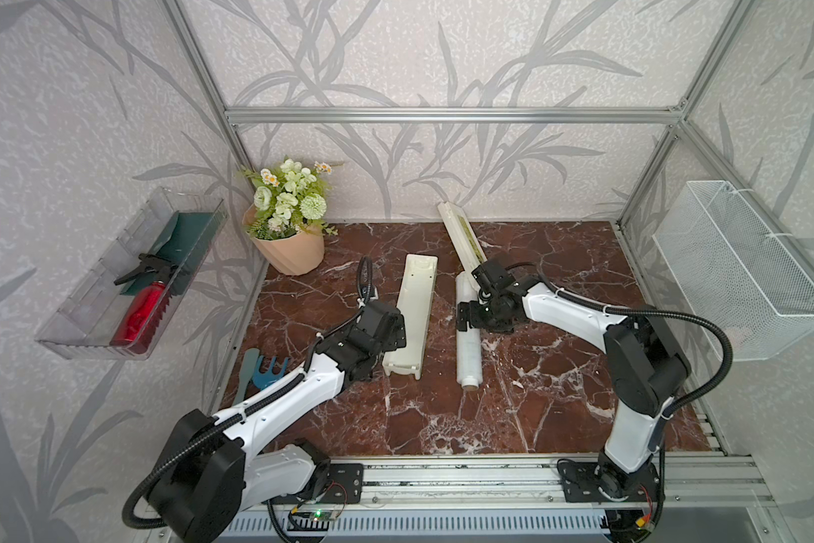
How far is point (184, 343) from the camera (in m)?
0.844
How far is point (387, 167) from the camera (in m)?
1.120
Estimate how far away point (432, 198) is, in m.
1.209
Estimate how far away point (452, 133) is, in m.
1.032
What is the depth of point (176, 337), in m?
0.818
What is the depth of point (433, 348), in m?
0.948
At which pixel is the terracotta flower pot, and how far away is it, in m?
(297, 254), 0.980 m
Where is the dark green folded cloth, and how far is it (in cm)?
(165, 264), 67.4 cm
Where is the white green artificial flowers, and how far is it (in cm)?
(291, 199), 88.5 cm
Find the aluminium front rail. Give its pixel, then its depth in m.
(712, 482), 0.770 m
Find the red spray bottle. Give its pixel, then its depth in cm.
(147, 305), 61.2 cm
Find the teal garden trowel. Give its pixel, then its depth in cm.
(252, 357), 91.6 cm
